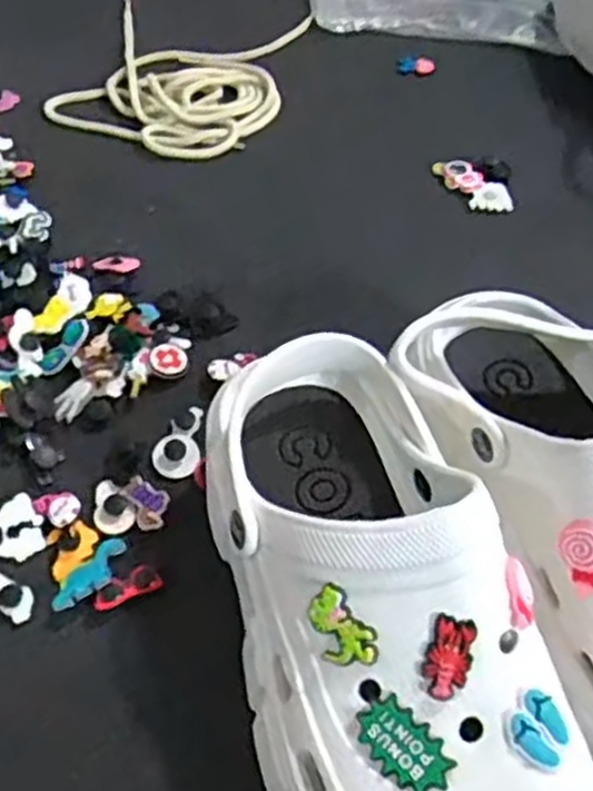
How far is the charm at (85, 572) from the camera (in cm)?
39.3
